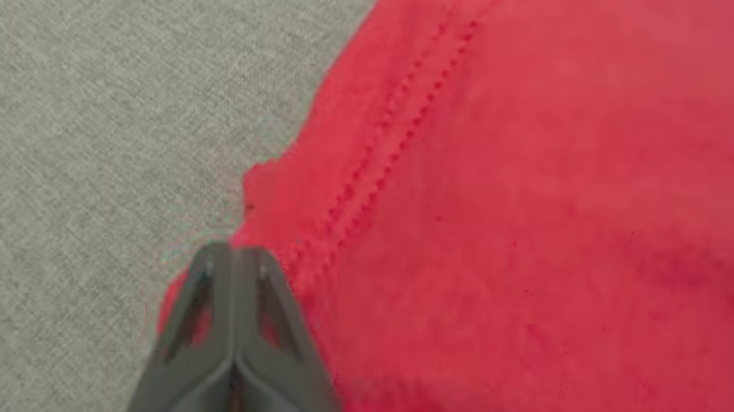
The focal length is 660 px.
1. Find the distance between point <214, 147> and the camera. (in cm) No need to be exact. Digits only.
16
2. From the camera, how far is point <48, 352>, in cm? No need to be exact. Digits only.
13
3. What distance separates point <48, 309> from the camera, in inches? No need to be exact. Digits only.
5
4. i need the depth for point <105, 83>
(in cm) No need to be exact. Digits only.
17
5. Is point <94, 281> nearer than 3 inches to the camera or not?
No.
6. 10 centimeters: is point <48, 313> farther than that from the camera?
Yes.
